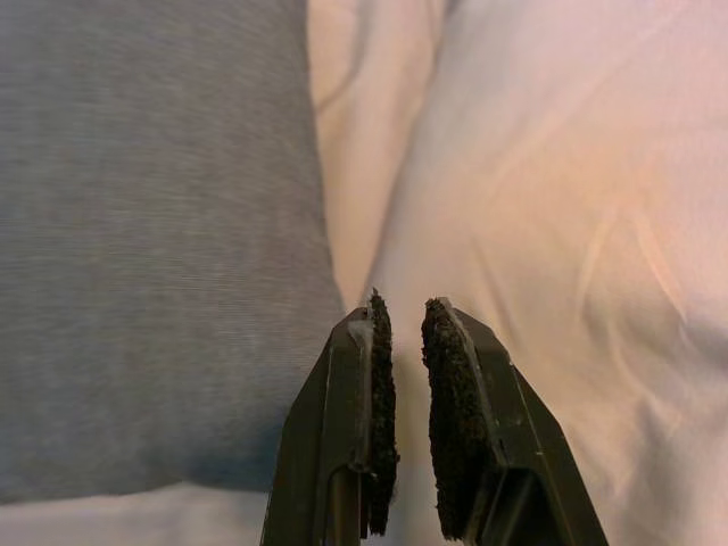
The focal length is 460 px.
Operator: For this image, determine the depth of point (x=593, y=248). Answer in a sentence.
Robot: From where the picture was taken, point (x=593, y=248) is about 12.3 cm away.
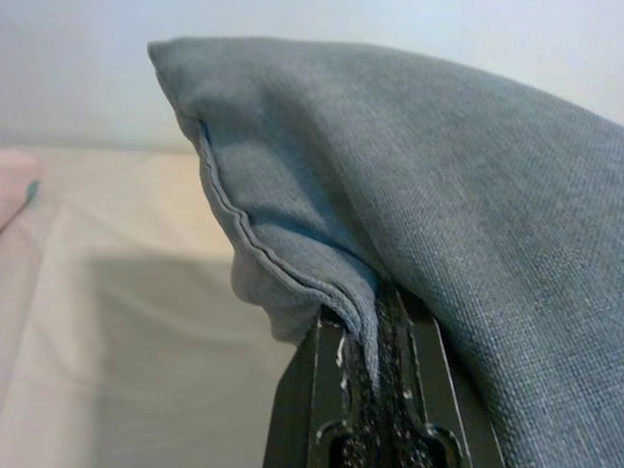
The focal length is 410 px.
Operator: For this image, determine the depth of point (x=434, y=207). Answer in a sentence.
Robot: From where the picture was taken, point (x=434, y=207) is about 9.9 cm away.
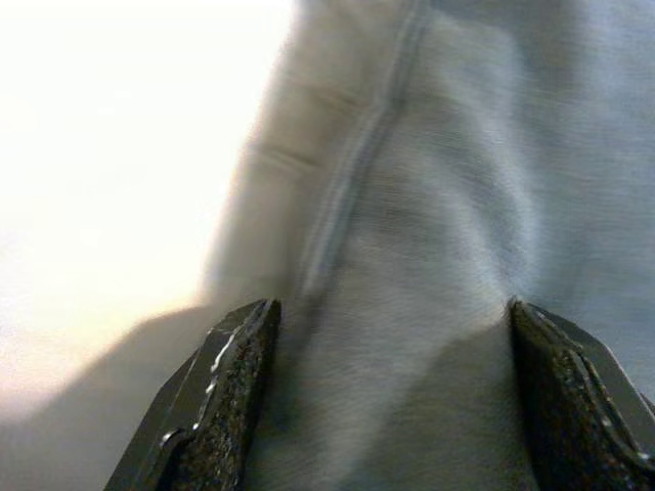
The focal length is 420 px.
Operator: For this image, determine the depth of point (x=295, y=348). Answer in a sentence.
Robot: From where the picture was taken, point (x=295, y=348) is about 9.4 cm away.
